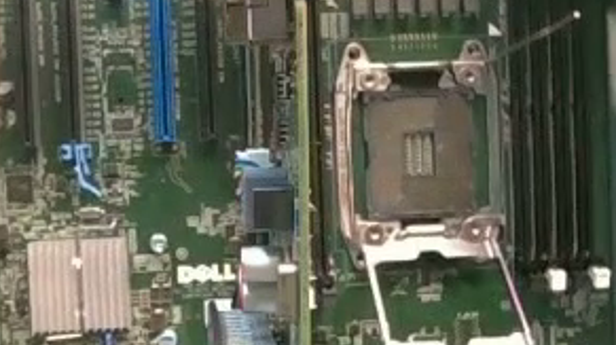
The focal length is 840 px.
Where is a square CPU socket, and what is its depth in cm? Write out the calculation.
Position in the image: (418, 132)
Edges: (419, 89), (419, 219)
Size in the image = 219 - 89 = 130 px
Actual size ≈ 5.9 cm
Depth = focal length · actual size / size in the image = 840 · 5.9 / 130 = 38.1 cm
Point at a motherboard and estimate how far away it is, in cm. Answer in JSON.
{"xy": [113, 153], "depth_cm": 37.9}
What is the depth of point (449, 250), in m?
0.377
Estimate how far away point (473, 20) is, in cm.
38.5
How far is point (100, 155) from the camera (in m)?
0.379
